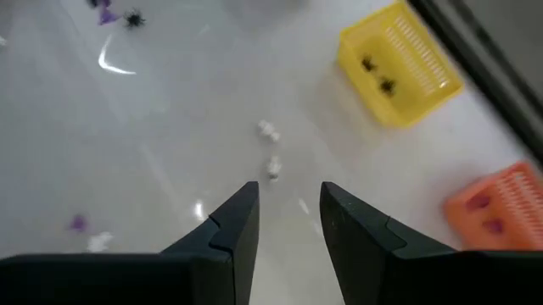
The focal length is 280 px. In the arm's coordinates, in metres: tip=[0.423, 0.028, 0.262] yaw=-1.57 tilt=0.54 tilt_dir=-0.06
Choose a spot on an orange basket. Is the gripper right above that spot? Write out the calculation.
Orange basket: at (495, 212)
Going straight down, the gripper lands at: (270, 199)
Offset right in the picture ≈ 0.325 m
Offset up in the picture ≈ -0.017 m
Picture right, in the arm's axes = (cos(yaw), sin(yaw)) = (cos(-1.57), sin(-1.57)) = (0.001, -1.000)
Picture up, in the arm's axes = (-sin(yaw), cos(yaw)) = (1.000, 0.001)
Move = offset right × picture right + offset up × picture up = 0.325 × (0.001, -1.000) + (-0.017) × (1.000, 0.001) = (-0.017, -0.325) m
New position = tip + move = (0.423, 0.028) + (-0.017, -0.325) = (0.406, -0.297) m
Length of the move = √((-0.017)² + (-0.325)²) = 0.325 m
Lined up (within 0.02 m)? 0.325 ≥ 0.02, so no
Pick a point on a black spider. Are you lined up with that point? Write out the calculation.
Black spider: at (132, 16)
Going straight down, the gripper lands at: (270, 199)
Offset right in the picture ≈ -0.198 m
Offset up in the picture ≈ 0.255 m
Picture right, in the arm's axes = (cos(yaw), sin(yaw)) = (cos(-1.57), sin(-1.57)) = (0.001, -1.000)
Picture up, in the arm's axes = (-sin(yaw), cos(yaw)) = (1.000, 0.001)
Move = offset right × picture right + offset up × picture up = -0.198 × (0.001, -1.000) + 0.255 × (1.000, 0.001) = (0.255, 0.198) m
New position = tip + move = (0.423, 0.028) + (0.255, 0.198) = (0.678, 0.226) m
Length of the move = √(0.255² + 0.198²) = 0.323 m
Lined up (within 0.02 m)? 0.323 ≥ 0.02, so no
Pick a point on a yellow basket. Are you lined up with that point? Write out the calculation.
Yellow basket: at (404, 77)
Going straight down, the gripper lands at: (270, 199)
Offset right in the picture ≈ 0.201 m
Offset up in the picture ≈ 0.181 m
Picture right, in the arm's axes = (cos(yaw), sin(yaw)) = (cos(-1.57), sin(-1.57)) = (0.001, -1.000)
Picture up, in the arm's axes = (-sin(yaw), cos(yaw)) = (1.000, 0.001)
Move = offset right × picture right + offset up × picture up = 0.201 × (0.001, -1.000) + 0.181 × (1.000, 0.001) = (0.181, -0.201) m
New position = tip + move = (0.423, 0.028) + (0.181, -0.201) = (0.604, -0.173) m
Length of the move = √(0.181² + (-0.201)²) = 0.270 m
Lined up (within 0.02 m)? 0.270 ≥ 0.02, so no
